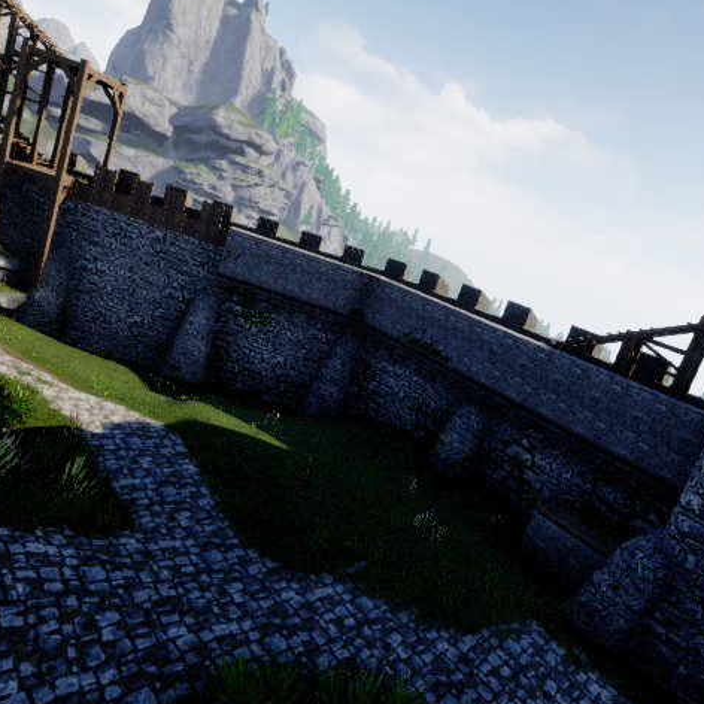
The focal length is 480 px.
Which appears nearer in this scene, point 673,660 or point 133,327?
point 673,660

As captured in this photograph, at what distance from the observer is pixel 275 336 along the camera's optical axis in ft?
90.0

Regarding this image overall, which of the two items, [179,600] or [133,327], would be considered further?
[133,327]

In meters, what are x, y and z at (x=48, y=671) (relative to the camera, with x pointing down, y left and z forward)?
(5.02, 4.80, 8.24)

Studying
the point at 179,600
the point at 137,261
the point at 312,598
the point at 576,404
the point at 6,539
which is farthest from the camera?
the point at 137,261

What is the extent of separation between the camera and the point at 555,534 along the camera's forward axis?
16889mm

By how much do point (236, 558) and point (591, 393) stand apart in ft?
44.4

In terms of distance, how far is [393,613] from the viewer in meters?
12.5

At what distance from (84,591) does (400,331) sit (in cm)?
1741

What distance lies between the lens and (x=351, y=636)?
37.4 ft

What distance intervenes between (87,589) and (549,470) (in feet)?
53.2

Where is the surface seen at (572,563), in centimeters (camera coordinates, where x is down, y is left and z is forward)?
(699, -742, 1649)

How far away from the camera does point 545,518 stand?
56.7 feet

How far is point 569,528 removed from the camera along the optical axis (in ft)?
54.8

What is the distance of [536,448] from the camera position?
19825 millimetres

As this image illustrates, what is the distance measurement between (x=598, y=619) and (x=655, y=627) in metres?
1.40

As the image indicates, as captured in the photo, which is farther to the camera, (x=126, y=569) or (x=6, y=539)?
(x=126, y=569)

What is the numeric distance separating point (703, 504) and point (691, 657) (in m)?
3.89

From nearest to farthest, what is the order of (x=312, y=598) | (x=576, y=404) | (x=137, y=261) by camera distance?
(x=312, y=598) < (x=576, y=404) < (x=137, y=261)

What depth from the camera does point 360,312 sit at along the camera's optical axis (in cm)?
2633

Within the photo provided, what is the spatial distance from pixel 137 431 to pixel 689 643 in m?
17.1

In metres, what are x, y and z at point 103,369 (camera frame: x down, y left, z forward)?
(0.72, 12.33, 24.38)

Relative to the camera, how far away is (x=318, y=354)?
27615mm
